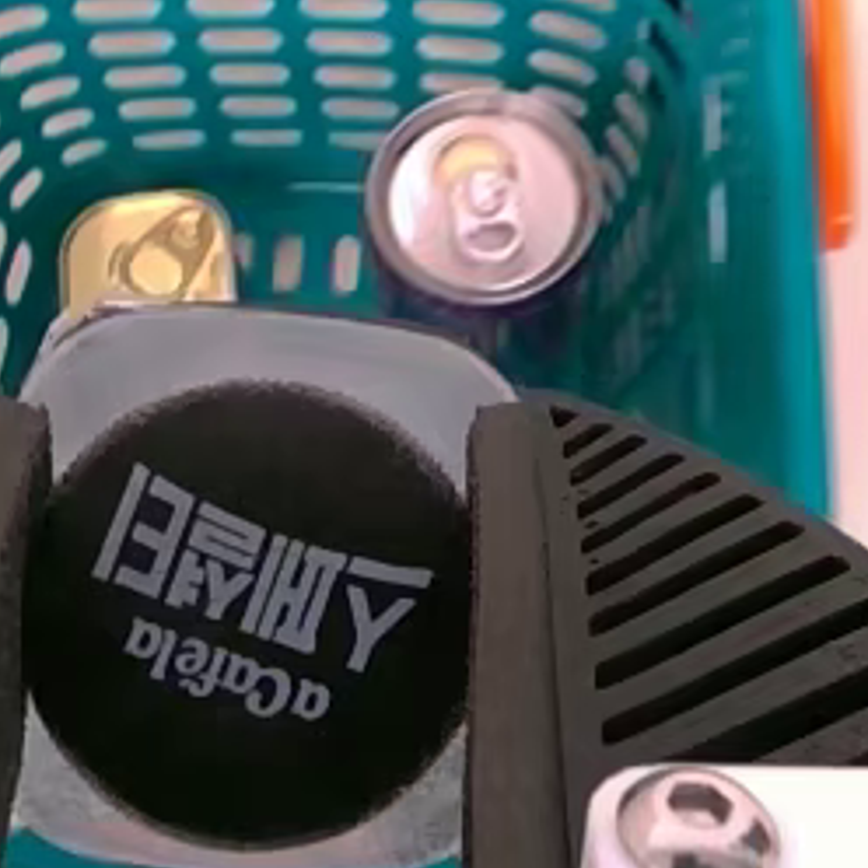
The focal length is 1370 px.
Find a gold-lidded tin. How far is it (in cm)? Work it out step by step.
Position in the image: (152, 246)
Opposite edges: (60, 260), (227, 241)
Size in pixels = sqrt((227 - 60)^2 + (260 - 241)^2) = 168 px
Physical size: about 5.4 cm
Depth = focal length * physical size / size in pixels = 1370 * 5.4 / 168 = 44.0 cm
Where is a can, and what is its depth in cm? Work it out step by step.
Position in the image: (484, 197)
Opposite edges: (366, 193), (586, 250)
Size in pixels = sqrt((586 - 366)^2 + (250 - 193)^2) = 227 px
Physical size: about 5.3 cm
Depth = focal length * physical size / size in pixels = 1370 * 5.3 / 227 = 32.0 cm
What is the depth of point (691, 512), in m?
0.103
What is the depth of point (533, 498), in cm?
10.7
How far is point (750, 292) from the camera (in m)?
0.274
